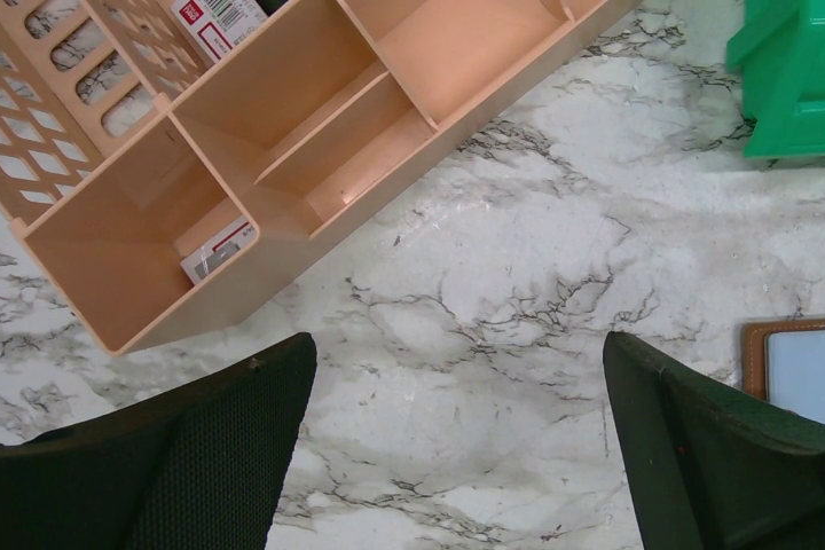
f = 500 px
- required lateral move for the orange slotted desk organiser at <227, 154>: Left
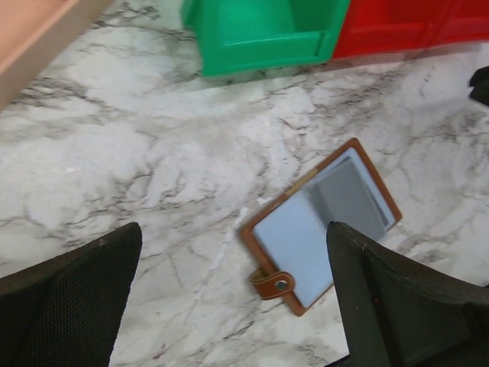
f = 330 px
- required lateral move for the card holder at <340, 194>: Right
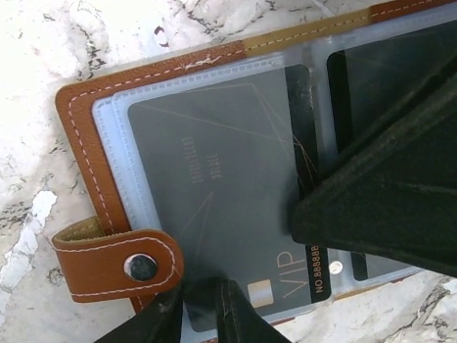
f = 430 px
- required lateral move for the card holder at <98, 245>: Left
